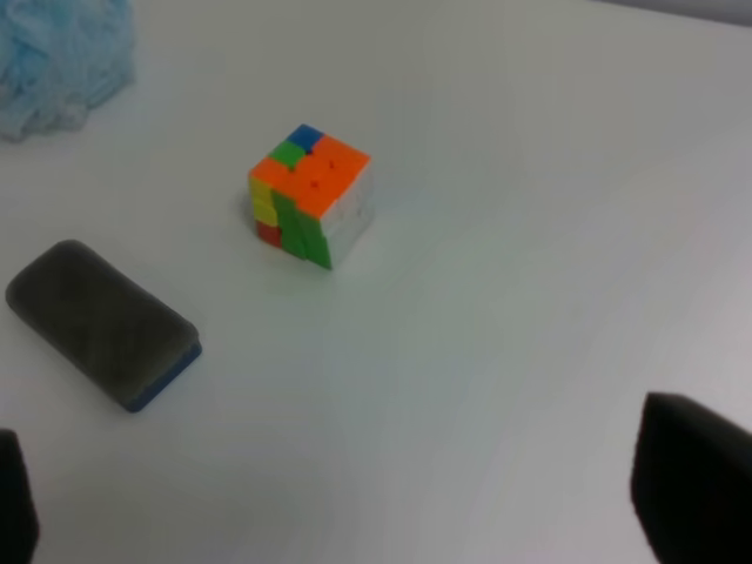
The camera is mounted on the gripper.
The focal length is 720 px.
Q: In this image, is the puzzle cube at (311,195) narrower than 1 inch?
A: Nope.
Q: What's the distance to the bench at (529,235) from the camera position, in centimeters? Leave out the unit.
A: 47.1
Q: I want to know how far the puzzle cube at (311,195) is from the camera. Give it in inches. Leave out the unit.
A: 16.6
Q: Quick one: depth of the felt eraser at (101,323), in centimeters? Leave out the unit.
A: 41.5
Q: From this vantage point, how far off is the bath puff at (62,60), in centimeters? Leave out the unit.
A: 49.6
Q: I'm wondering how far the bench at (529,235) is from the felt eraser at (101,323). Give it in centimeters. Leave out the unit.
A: 26.8
